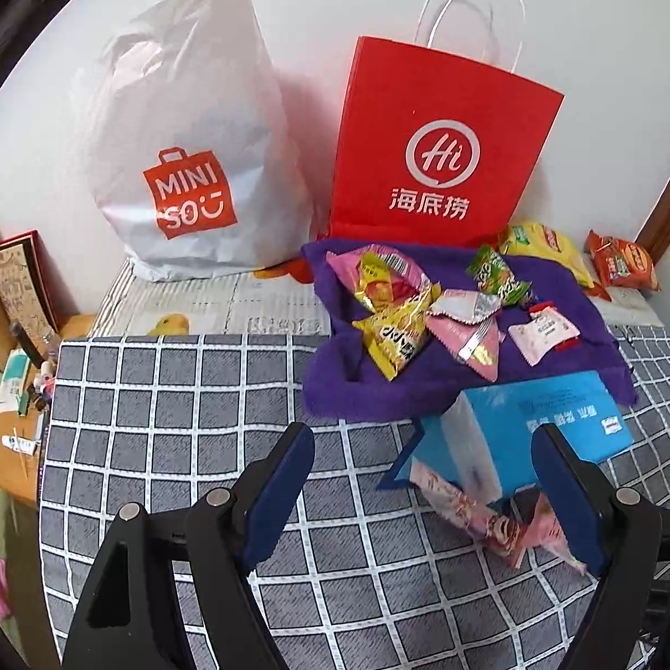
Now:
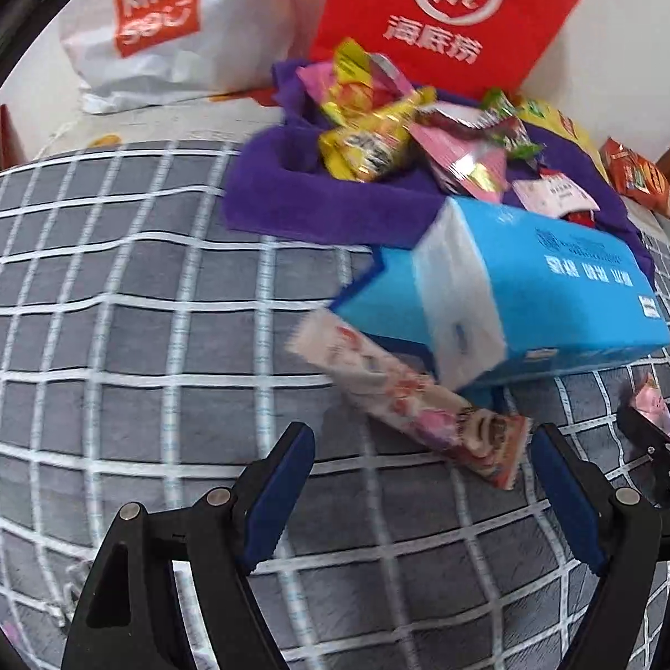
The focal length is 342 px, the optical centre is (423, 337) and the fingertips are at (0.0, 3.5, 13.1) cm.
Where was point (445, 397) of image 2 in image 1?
[483, 509]
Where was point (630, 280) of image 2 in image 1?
[595, 410]
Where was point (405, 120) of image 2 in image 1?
[422, 316]
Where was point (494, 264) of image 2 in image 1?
[492, 440]
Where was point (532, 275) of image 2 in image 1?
[517, 440]
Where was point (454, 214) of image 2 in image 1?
[465, 404]
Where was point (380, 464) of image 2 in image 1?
[437, 558]
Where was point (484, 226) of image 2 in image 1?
[485, 413]
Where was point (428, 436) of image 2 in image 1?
[475, 530]
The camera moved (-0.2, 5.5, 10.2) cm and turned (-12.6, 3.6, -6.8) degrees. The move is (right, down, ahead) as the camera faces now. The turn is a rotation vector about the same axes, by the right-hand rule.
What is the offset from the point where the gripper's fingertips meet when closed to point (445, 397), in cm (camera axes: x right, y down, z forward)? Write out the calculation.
Match in image 1: (483, 509)
Lens distortion: too large to triangulate
Depth ≈ 13.9 cm
Right of the camera = (x - centre x) · depth / focal length = (445 - 423) · 13.9 / 342 = 0.9 cm
Down from the camera = (y - centre y) · depth / focal length = (397 - 337) · 13.9 / 342 = 2.4 cm
From the fingertips = (right, down, depth) - fingertips = (0.9, 2.4, 13.9) - (0.0, 3.5, 13.1) = (0.9, -1.1, 0.8) cm
Between the fingers? maybe
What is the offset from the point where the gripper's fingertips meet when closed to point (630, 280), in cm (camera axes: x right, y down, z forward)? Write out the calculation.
Match in image 1: (595, 410)
Lens distortion: too large to triangulate
Depth ≈ 18.4 cm
Right of the camera ≈ 13.1 cm
Down from the camera ≈ -3.6 cm
From the fingertips = (right, down, depth) - fingertips = (13.1, -3.6, 18.4) - (0.0, 3.5, 13.1) = (13.1, -7.1, 5.3) cm
Between the fingers? no
